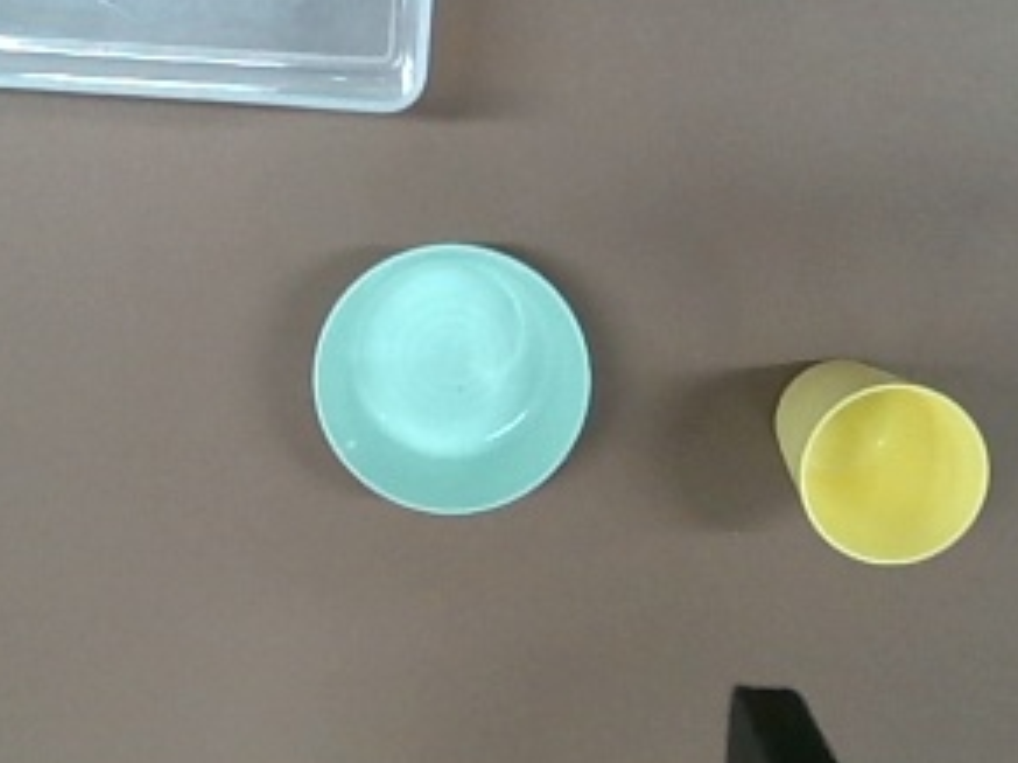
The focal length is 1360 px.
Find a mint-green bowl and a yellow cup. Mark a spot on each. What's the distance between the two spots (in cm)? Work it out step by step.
Mint-green bowl: at (453, 379), depth ≈ 63.3 cm
Yellow cup: at (890, 467), depth ≈ 60.8 cm
Gap in the image plane ≈ 19.9 cm
Depth gap = 63.3 − 60.8 = 2.5 cm
Straight-line distance = √(gap in the image plane² + depth gap²) = √(19.9² + 2.5²) = 20.1 cm
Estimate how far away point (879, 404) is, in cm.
59.9
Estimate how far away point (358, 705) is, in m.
0.660
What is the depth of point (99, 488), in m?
0.643
